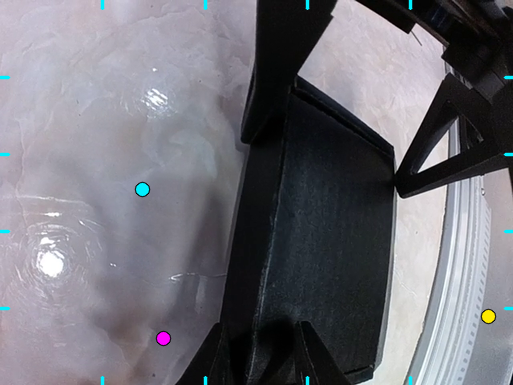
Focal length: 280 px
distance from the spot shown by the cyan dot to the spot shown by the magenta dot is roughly 6 cm
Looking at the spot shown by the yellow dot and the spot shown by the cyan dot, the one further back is the spot shown by the yellow dot.
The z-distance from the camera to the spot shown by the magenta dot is 10 cm.
